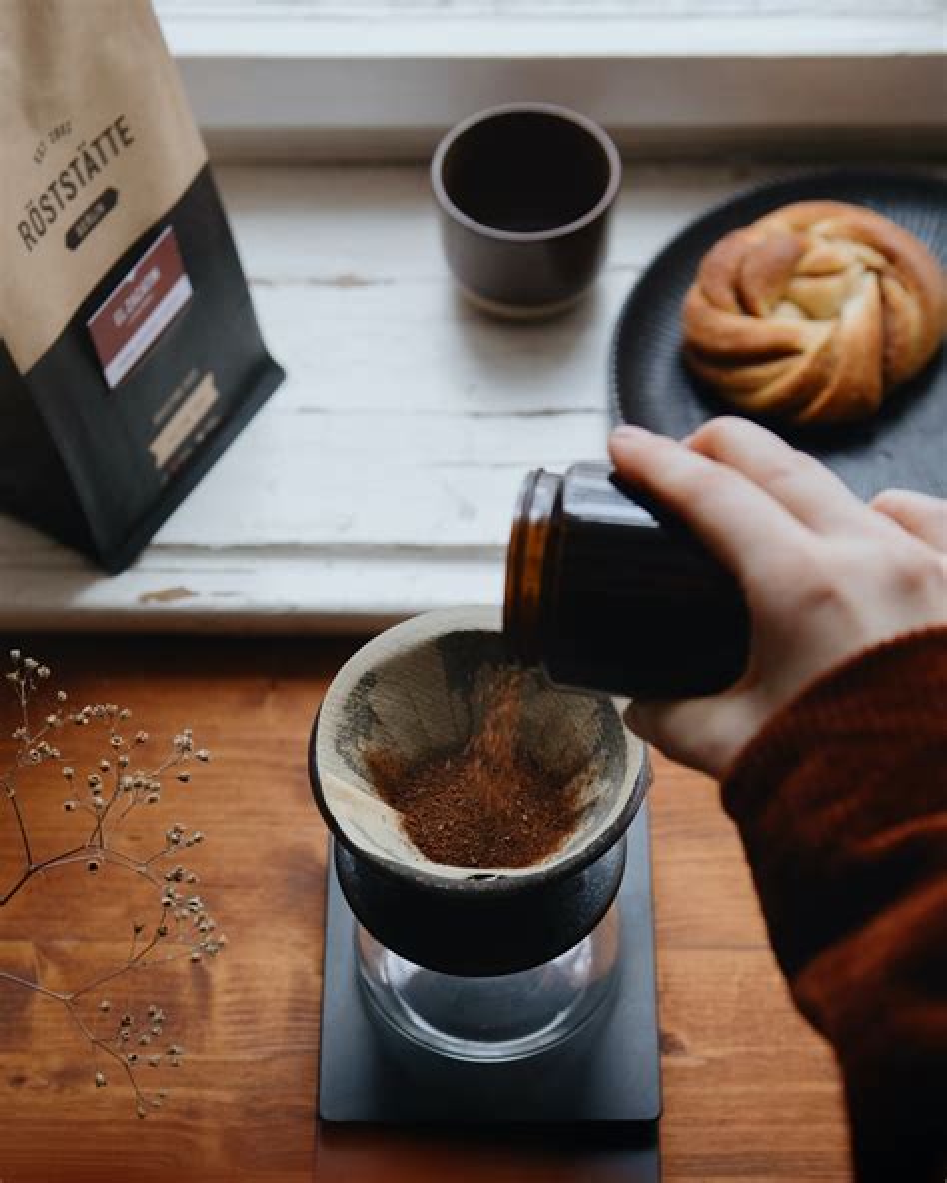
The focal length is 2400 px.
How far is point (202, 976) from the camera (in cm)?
93.8
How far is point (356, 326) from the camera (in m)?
1.083
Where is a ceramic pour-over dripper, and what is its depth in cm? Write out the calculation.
Location: (434, 722)
Edge pixels: (386, 634), (546, 958)
Apparent span = sqrt((546 - 386)**2 + (958 - 634)**2) = 361 px
True span ~ 12.8 cm
Depth = focal length * true span / apparent span = 2400 * 12.8 / 361 = 85.1 cm
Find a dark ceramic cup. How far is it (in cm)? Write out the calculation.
Location: (526, 206)
Edge pixels: (518, 316), (532, 102)
Apparent span = sqrt((532 - 518)**2 + (316 - 102)**2) = 214 px
True span ~ 9.3 cm
Depth = focal length * true span / apparent span = 2400 * 9.3 / 214 = 104.3 cm
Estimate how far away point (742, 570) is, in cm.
71.9
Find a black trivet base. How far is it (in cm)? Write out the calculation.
Location: (520, 1088)
Edge pixels: (320, 1060), (656, 1052)
Apparent span = sqrt((656 - 320)**2 + (1060 - 1052)**2) = 336 px
True span ~ 12.8 cm
Depth = focal length * true span / apparent span = 2400 * 12.8 / 336 = 91.4 cm
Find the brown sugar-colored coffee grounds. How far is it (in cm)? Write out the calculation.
Location: (482, 794)
Edge pixels: (376, 788), (578, 796)
Apparent span = sqrt((578 - 376)**2 + (796 - 788)**2) = 202 px
True span ~ 7.4 cm
Depth = focal length * true span / apparent span = 2400 * 7.4 / 202 = 87.9 cm
